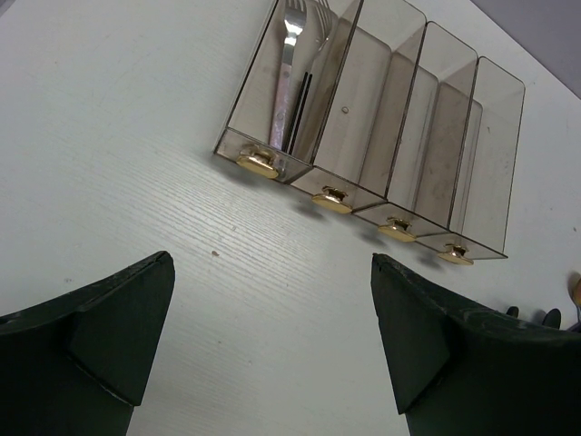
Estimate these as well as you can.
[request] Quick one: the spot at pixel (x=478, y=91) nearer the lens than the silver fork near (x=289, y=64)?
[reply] No.
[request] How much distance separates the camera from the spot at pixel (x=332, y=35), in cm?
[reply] 41 cm.
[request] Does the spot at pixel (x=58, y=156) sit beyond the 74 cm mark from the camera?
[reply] No.
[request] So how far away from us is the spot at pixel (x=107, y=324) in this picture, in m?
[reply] 0.10 m.
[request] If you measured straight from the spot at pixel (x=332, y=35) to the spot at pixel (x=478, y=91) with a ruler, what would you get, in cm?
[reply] 21 cm.
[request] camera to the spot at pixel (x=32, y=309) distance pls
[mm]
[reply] 84 mm.
